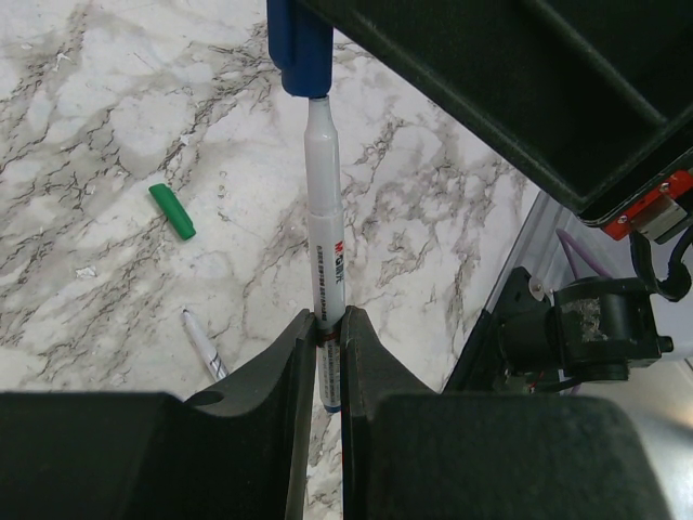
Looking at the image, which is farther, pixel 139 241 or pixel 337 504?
pixel 337 504

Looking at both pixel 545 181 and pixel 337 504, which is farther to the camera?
pixel 337 504

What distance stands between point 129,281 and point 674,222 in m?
0.28

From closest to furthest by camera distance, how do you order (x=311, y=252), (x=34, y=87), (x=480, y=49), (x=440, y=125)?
(x=480, y=49), (x=311, y=252), (x=34, y=87), (x=440, y=125)

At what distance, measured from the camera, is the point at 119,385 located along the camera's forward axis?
0.835 feet

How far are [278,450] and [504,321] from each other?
42.9 cm

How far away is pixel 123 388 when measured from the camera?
0.839 feet

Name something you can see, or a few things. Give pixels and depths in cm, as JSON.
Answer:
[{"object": "blue cap", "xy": [300, 49], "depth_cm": 8.5}]

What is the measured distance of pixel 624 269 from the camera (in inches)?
25.78

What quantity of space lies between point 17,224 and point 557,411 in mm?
302

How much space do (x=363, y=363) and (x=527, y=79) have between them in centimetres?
6.9

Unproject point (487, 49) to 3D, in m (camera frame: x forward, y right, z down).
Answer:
(0.083, 0.027, -0.043)

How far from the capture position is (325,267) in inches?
4.77

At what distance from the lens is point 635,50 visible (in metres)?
0.09

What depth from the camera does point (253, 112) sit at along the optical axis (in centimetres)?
36.1

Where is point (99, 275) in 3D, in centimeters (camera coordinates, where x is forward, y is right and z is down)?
(26.2, -15.7, 0.6)

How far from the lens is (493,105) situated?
89 millimetres

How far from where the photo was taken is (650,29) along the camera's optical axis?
3.31 inches
